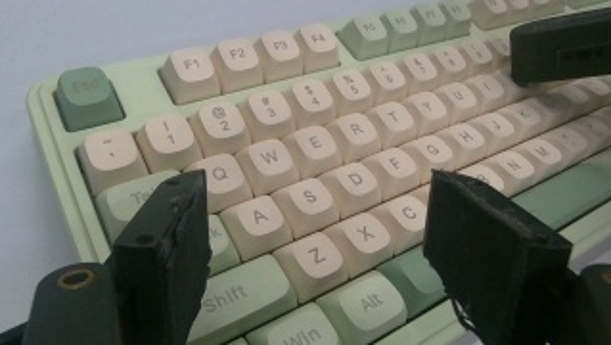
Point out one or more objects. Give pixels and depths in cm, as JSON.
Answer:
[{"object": "keyboard", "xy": [349, 129], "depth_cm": 15.8}]

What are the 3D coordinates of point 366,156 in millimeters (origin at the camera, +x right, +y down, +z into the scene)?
(23, -6, 158)

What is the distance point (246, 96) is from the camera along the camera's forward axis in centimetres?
16.0

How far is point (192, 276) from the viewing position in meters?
0.079

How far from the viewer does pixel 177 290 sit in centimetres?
6.9

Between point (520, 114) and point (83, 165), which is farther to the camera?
point (520, 114)

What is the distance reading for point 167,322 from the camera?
65 millimetres

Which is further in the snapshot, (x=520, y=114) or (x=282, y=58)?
(x=520, y=114)

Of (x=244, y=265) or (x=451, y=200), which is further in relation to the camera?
(x=244, y=265)

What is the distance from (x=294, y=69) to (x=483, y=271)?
116mm

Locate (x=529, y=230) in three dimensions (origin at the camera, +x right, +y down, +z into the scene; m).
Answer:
(0.038, 0.010, 0.072)

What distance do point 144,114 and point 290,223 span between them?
0.065 metres

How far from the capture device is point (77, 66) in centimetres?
19.3

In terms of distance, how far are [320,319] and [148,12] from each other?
0.196 metres

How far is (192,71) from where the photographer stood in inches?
5.90

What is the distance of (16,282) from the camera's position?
0.127 metres

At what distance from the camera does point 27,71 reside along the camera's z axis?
183 millimetres

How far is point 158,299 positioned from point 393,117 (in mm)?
125
